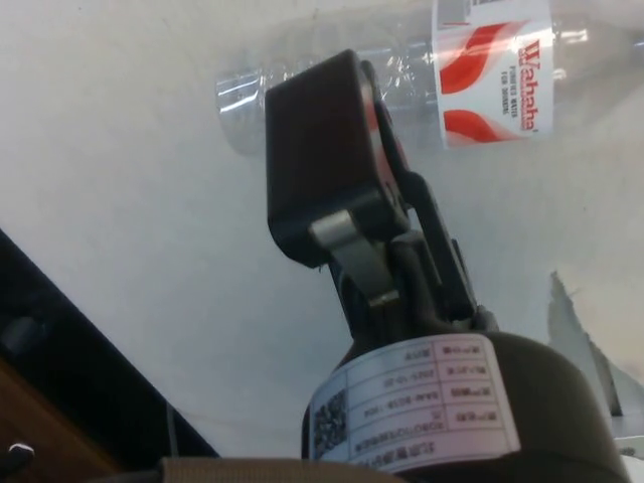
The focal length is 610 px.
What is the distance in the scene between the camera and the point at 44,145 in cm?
40.6

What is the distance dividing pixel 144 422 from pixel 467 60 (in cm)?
55.6

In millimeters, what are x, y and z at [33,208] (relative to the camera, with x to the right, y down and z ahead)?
(-210, -32, 447)

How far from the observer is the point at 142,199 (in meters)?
0.42

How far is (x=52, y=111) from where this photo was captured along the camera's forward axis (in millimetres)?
387

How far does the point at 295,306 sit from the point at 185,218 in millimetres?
107

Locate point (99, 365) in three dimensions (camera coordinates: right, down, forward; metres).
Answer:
(-0.218, 0.110, 0.599)

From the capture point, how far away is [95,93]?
0.37 metres

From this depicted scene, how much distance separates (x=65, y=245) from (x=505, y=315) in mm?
329

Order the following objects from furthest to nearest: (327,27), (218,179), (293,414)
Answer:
(293,414)
(218,179)
(327,27)

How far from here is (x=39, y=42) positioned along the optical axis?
1.171 feet

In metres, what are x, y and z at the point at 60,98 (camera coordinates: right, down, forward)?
(-0.162, -0.095, 0.380)

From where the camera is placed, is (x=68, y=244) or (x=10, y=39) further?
(x=68, y=244)

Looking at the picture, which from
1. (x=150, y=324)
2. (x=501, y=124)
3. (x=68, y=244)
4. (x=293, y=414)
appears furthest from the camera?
(x=293, y=414)

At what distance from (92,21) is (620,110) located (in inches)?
11.41

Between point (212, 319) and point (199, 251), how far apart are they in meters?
0.07

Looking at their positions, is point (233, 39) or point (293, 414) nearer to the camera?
point (233, 39)

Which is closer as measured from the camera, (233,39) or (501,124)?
(501,124)

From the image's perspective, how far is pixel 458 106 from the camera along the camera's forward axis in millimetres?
272

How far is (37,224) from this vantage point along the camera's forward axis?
0.46 meters

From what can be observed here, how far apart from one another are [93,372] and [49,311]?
91 millimetres

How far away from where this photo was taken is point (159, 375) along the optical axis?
0.56 metres

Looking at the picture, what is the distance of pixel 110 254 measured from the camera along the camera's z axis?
0.47 meters
